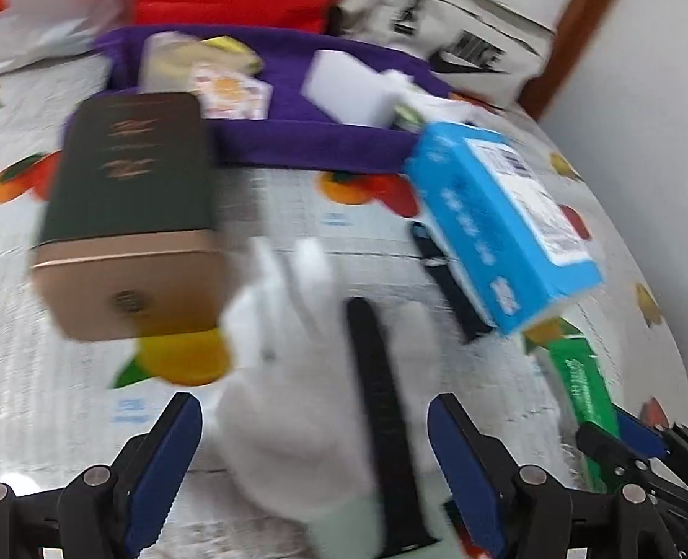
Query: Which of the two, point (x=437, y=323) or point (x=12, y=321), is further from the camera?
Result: Point (x=437, y=323)
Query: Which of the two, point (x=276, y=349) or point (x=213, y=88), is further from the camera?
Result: Point (x=213, y=88)
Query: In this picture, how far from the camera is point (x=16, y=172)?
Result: 18.5 centimetres
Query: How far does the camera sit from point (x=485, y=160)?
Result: 24.9 centimetres
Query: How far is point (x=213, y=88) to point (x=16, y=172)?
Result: 15.9 centimetres
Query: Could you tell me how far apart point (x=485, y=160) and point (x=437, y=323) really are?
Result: 12.2 centimetres
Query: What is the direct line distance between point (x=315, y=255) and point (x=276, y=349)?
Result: 6.5 centimetres
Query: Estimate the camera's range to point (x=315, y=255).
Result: 22.2 centimetres
